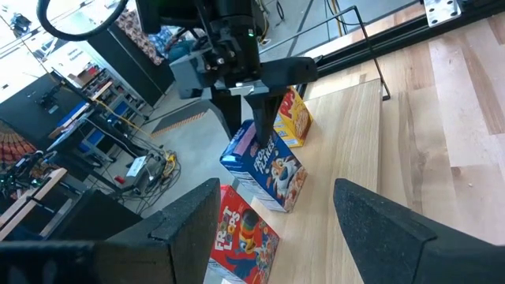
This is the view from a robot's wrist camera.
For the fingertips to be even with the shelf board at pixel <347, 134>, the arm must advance 11 inches.
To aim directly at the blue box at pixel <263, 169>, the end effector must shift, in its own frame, down.
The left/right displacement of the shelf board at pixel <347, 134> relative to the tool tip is 5 inches right.
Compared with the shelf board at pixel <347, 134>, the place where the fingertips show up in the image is lower.
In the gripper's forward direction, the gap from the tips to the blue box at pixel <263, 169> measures 8 inches.
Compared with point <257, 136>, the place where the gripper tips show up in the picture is lower.
